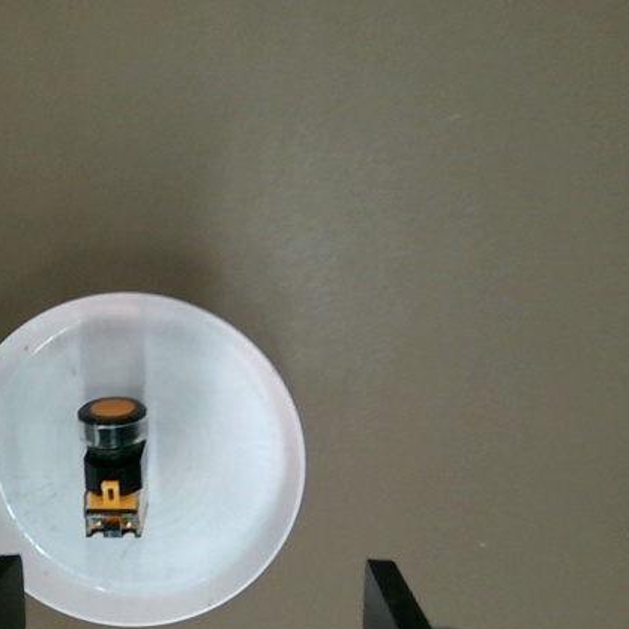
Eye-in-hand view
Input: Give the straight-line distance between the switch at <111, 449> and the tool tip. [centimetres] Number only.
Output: 13.3
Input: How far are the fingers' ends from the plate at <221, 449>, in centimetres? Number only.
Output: 15.8
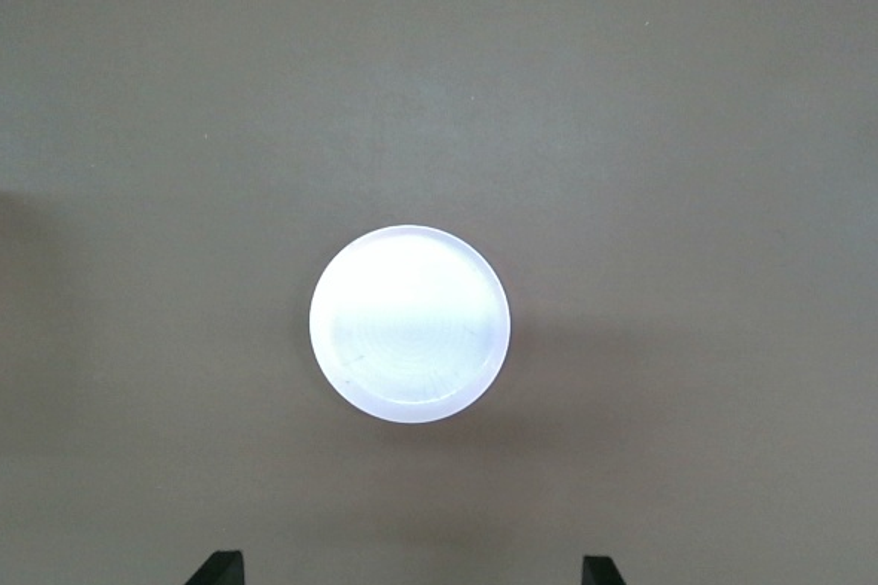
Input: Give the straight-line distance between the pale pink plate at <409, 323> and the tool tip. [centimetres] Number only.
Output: 39.6
